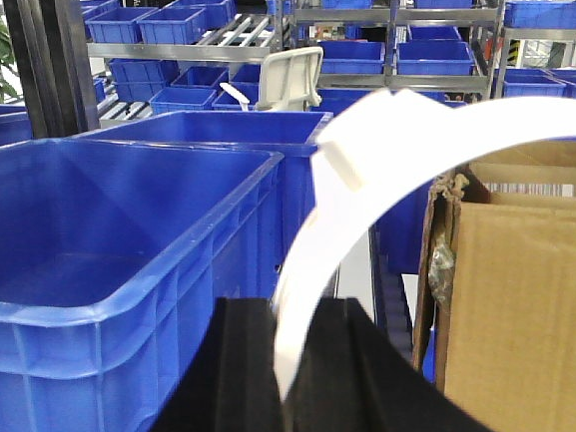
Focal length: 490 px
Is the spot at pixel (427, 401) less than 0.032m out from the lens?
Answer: No.
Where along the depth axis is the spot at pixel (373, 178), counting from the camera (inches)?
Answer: Around 3.9in.
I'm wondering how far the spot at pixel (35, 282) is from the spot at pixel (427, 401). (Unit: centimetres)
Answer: Around 61.3cm.
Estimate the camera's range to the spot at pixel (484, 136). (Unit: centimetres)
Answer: Around 9.6cm.
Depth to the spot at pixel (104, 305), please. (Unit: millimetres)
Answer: Around 214mm.
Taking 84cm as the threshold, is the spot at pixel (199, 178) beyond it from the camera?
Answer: No.
